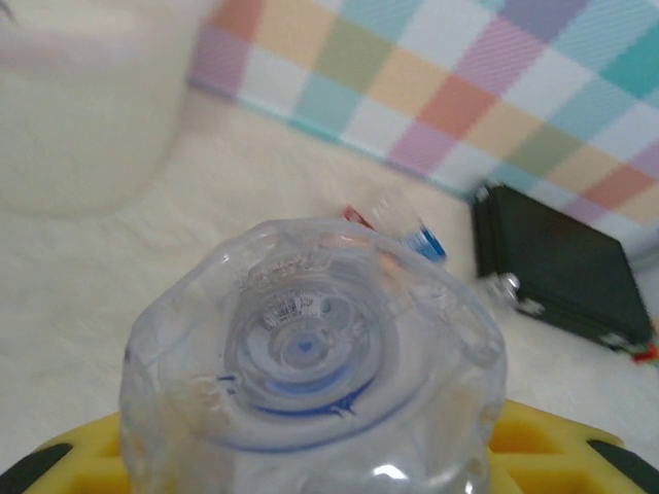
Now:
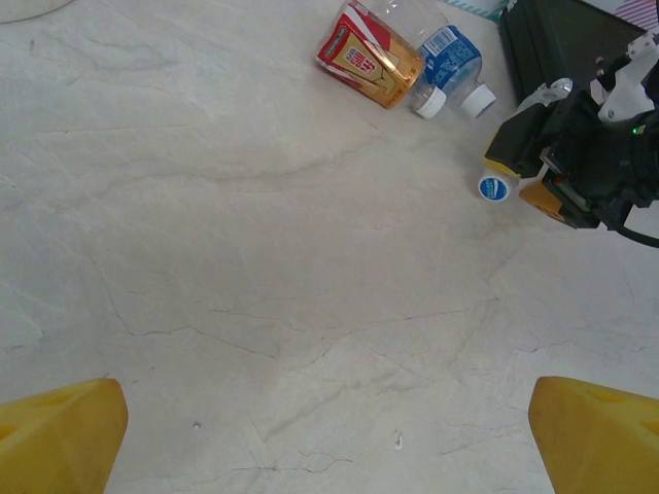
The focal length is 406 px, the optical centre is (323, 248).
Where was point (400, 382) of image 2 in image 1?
out of view
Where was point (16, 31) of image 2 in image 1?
[96, 219]
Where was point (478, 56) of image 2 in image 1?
[442, 256]
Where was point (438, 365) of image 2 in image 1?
out of view
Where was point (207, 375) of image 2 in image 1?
out of view
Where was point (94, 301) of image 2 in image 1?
hidden
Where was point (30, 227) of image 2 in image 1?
[81, 387]
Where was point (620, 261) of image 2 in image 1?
hidden
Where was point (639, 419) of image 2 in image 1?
on the gripper
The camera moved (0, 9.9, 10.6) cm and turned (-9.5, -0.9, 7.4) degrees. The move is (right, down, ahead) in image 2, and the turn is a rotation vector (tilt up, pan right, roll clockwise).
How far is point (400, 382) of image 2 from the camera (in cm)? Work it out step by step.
Match in image 1: out of view, so can't triangulate
Depth by eye ≈ 29.7 cm
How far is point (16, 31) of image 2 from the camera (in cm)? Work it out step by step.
Match in image 1: (96, 219)
Lens distortion: small
With the camera's turn undone = (96, 219) rotated by (9.5, 0.9, -7.4) degrees = (94, 180)
Parallax in y = 180 - 31 = 149 px
Pixels from centre = 180 - 248 = -68 px
Depth = (focal length × move down - pixels from centre × move ahead) / parallax = (406 × 9.9 - (-68) × 10.6) / 149 = (4019.4 - (-720.8)) / 149 = 4740.2 / 149 = 31.8 cm
